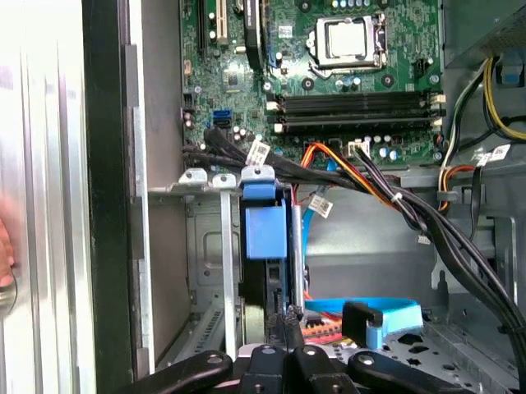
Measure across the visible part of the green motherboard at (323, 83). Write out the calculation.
True size ~ 24.4 cm
Edges: (183, 83), (440, 83)
Apparent size = 440 - 183 = 257 px
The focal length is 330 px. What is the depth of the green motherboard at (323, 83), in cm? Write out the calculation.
Distance = focal length * true size / apparent size = 330 * 24.4 / 257 = 31.3 cm
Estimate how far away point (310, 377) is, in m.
0.096
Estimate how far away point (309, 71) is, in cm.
30.7
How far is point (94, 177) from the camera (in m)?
0.155
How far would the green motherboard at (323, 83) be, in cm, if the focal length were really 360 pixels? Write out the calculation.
Distance = focal length * true size / apparent size = 360 * 24.4 / 257 = 34.2 cm
